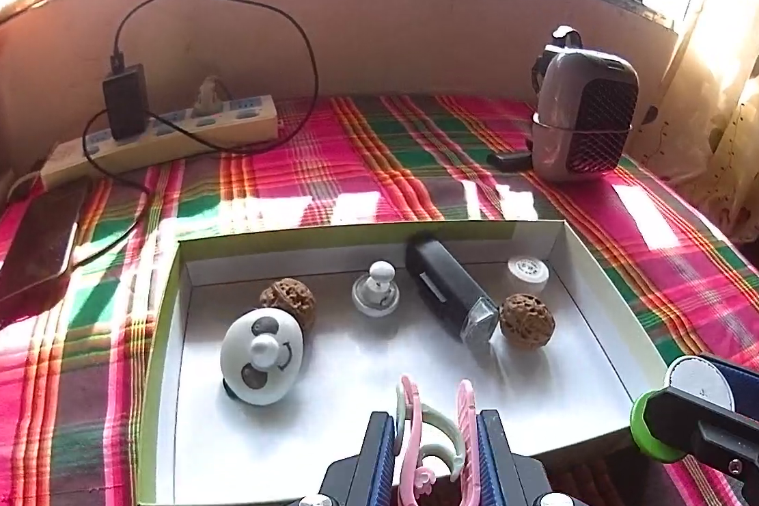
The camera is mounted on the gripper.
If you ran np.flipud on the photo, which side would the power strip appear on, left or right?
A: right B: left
B

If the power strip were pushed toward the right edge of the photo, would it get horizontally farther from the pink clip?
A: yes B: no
B

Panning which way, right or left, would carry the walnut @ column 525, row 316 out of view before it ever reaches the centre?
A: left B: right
A

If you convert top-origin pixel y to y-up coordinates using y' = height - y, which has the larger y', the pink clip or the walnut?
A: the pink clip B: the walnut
B

